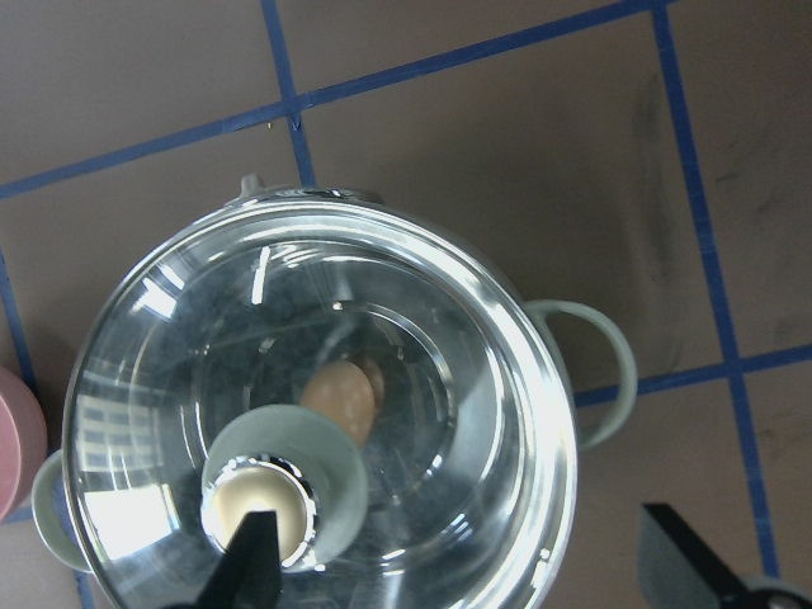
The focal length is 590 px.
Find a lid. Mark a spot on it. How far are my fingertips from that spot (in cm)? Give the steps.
Where the fingertips would meet: pixel (453, 521), depth ~ 16.0 cm
Lid: pixel (314, 303), depth ~ 34.2 cm
Ahead = object depth - fingertip depth = 34.2 - 16.0 = 18.2 cm
Right of the fingertips ~ -6.9 cm
Down from the fingertips ~ -5.8 cm
Total distance = sqrt(ahead**2 + right**2 + down**2) = sqrt(18.2**2 + (-6.9)**2 + (-5.8)**2) = 20.3 cm
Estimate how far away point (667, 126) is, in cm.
36.9
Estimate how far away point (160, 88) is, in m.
0.405
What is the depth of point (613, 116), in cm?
37.2
